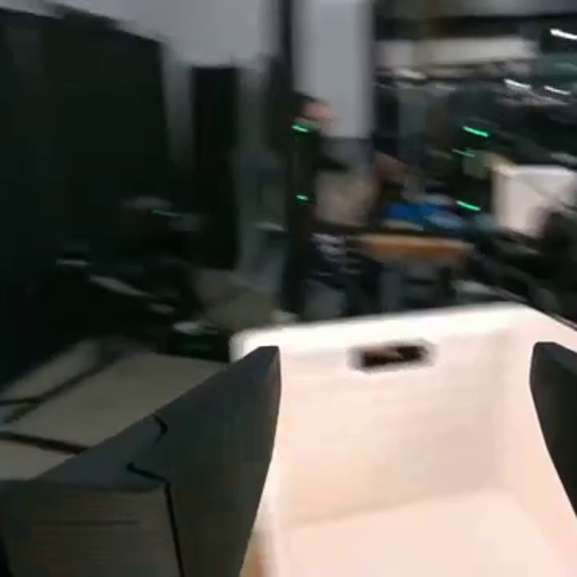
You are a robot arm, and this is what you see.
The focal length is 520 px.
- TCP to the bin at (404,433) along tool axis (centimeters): 33
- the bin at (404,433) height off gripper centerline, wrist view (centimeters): down 25
